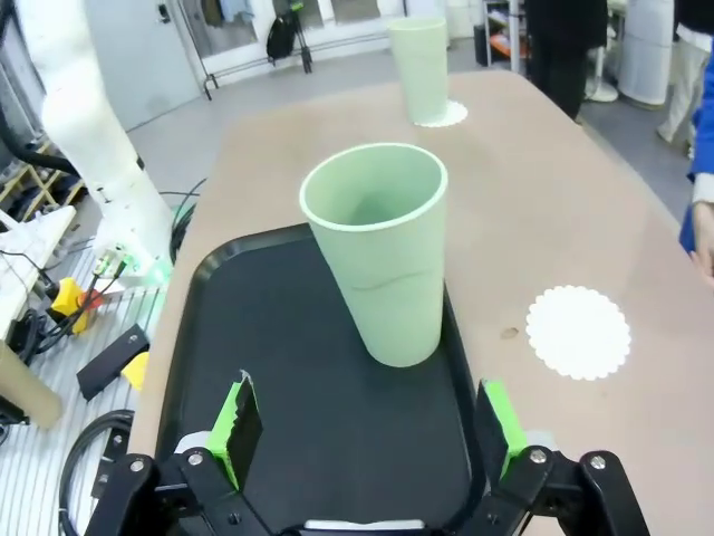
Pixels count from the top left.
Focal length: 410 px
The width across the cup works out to 7.3 cm.
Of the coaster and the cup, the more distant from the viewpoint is the coaster.
